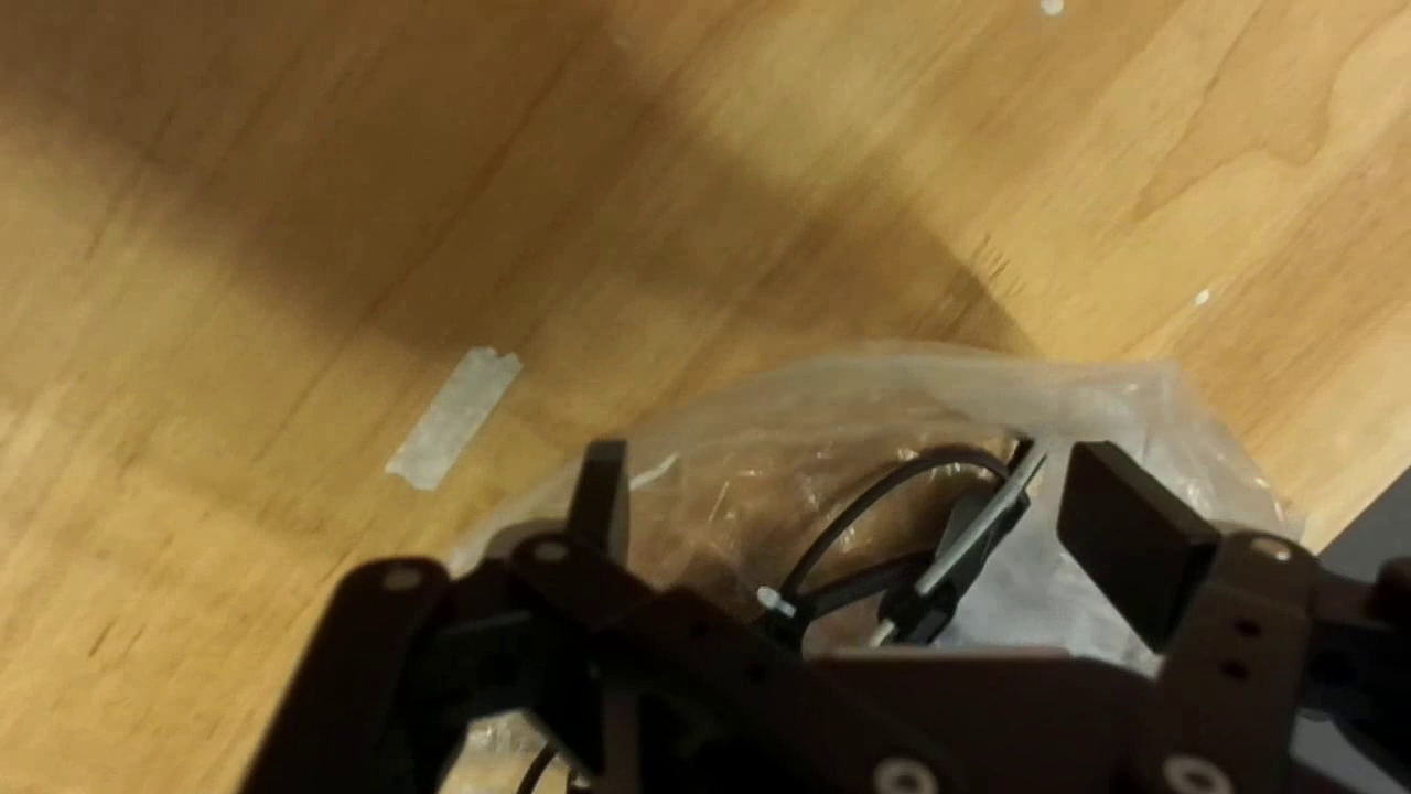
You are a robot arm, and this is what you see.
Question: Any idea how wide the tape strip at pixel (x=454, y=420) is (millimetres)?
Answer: 13 mm

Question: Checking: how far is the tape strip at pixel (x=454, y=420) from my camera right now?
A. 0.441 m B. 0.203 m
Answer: B.

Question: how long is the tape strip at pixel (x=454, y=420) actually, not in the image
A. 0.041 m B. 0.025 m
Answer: A.

